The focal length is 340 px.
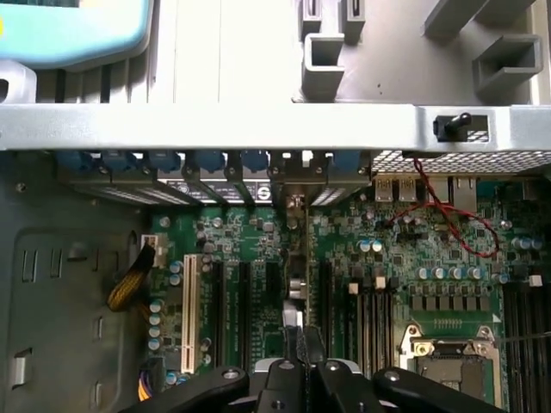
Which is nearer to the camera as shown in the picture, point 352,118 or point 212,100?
point 352,118

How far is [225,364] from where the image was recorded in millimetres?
257

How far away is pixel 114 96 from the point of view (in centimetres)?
29.5

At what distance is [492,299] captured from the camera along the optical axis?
0.262 metres

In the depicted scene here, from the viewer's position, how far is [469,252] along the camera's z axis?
0.265m

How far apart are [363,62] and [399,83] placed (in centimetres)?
3.7

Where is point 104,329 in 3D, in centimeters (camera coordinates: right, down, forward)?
(-10.7, 7.5, 21.1)

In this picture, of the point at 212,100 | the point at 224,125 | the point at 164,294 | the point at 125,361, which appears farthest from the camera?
the point at 212,100

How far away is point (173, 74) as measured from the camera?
0.296 meters

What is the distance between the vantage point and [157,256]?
24.4cm

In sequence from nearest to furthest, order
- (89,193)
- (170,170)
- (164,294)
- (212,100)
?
(170,170), (89,193), (164,294), (212,100)

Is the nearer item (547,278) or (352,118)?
(352,118)

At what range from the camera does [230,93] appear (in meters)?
0.293

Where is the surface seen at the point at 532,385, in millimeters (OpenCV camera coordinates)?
(196, 133, 255)

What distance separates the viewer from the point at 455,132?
0.396 ft

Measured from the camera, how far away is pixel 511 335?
0.840 ft

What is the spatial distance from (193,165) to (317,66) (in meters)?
0.146

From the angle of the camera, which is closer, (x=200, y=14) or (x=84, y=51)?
(x=84, y=51)

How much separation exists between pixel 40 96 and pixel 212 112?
0.261m

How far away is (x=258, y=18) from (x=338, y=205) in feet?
0.597

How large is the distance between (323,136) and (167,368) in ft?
0.724

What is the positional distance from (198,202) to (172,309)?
0.281ft

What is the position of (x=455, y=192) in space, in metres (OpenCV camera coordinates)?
(0.129, -0.013, 0.240)
